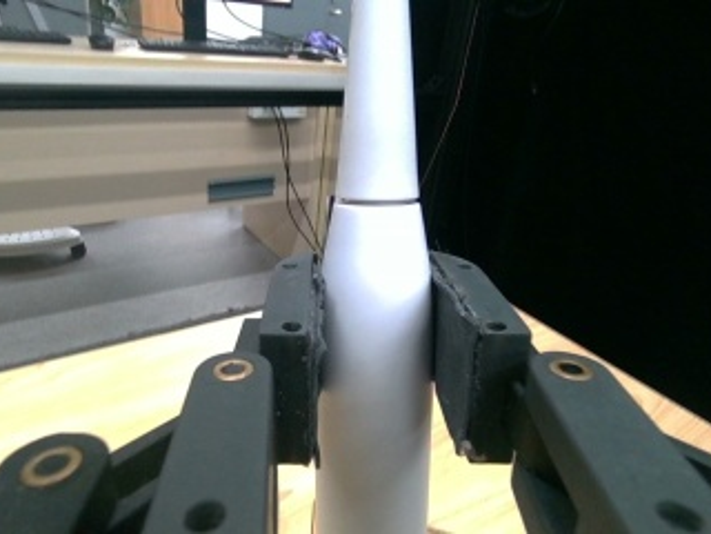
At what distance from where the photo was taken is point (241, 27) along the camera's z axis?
1.72 metres

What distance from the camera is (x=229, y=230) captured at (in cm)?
200.3

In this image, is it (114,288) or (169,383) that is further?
(114,288)

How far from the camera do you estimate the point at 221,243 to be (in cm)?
189.2

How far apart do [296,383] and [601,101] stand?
1.24 metres

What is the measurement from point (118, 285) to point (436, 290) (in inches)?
64.53

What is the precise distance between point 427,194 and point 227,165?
1.865 feet

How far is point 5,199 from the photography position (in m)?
1.08

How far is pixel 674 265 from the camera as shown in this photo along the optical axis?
1.05 metres

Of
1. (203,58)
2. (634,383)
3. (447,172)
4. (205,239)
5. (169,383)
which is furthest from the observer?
(205,239)

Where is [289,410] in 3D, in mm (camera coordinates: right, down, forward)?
(-11, 23, 78)

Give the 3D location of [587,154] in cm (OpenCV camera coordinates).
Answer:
(54.1, -26.3, 116.4)

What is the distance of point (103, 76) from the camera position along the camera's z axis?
37.85 inches

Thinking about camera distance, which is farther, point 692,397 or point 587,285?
point 587,285

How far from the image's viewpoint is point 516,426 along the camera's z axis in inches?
3.04

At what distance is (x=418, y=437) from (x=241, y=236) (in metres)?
1.92

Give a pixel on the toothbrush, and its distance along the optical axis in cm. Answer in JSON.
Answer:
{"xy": [374, 334], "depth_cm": 9.4}

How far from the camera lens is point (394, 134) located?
0.09 m
